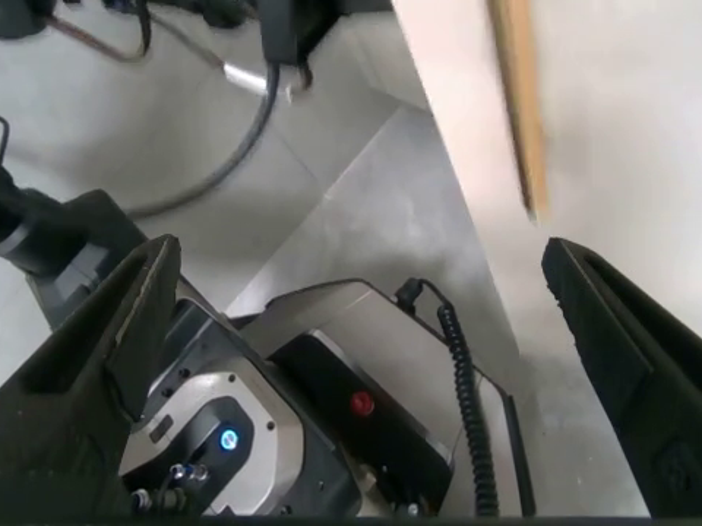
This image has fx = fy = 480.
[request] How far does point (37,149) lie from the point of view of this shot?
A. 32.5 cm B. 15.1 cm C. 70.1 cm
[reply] C
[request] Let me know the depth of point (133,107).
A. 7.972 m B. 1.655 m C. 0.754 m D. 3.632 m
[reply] C
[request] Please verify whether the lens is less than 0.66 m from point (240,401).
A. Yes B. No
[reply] A
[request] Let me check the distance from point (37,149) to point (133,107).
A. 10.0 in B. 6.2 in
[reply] B
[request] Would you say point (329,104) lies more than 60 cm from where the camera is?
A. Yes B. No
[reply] A
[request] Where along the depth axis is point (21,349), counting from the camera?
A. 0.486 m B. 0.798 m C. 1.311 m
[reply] B
